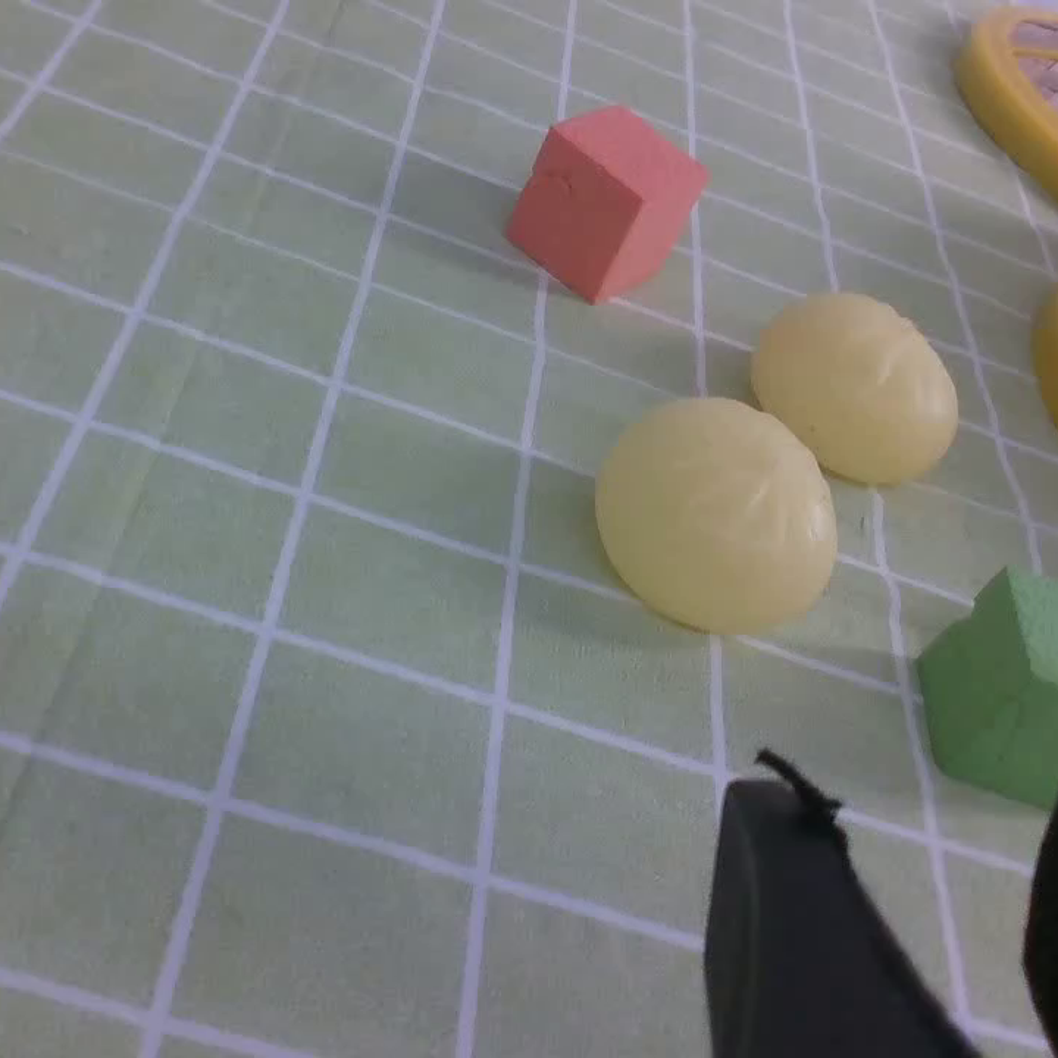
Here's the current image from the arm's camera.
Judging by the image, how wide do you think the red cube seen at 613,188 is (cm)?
approx. 4.7 centimetres
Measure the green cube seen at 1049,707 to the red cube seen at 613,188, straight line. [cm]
approx. 16.7 centimetres
